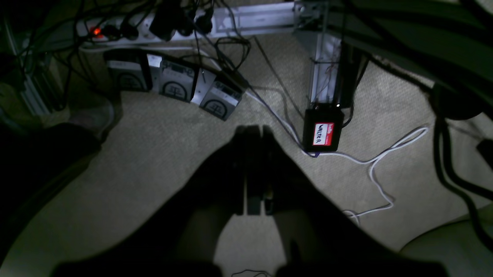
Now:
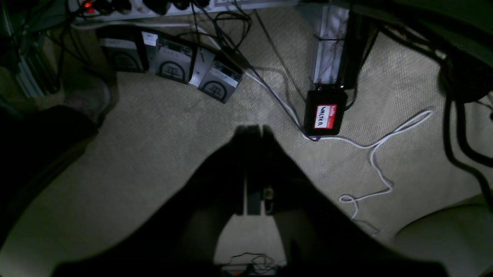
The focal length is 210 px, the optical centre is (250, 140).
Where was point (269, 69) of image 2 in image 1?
[267, 89]
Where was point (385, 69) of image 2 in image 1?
[380, 88]
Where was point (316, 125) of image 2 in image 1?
[315, 142]
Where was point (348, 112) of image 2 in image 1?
[345, 130]
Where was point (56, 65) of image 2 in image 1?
[63, 85]
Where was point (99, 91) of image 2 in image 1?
[104, 109]
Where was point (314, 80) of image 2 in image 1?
[311, 100]
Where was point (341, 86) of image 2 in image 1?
[337, 105]
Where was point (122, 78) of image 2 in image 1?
[126, 97]
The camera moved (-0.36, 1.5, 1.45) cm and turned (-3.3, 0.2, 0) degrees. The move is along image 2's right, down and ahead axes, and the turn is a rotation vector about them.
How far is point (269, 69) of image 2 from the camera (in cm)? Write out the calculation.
Match in image 1: (267, 89)
Lens distortion: small
Corrected for the turn = (267, 89) rotated by (3.3, -0.2, 0) degrees = (267, 76)
Shift in y = 76 - 69 = 7 px, too small to triangulate
Estimated depth ≈ 60.3 cm
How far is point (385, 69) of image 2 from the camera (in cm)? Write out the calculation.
Match in image 1: (380, 88)
Lens distortion: small
Corrected for the turn = (380, 88) rotated by (3.3, -0.2, 0) degrees = (381, 75)
Shift in y = 75 - 69 = 6 px, too small to triangulate
Estimated depth ≈ 61.2 cm
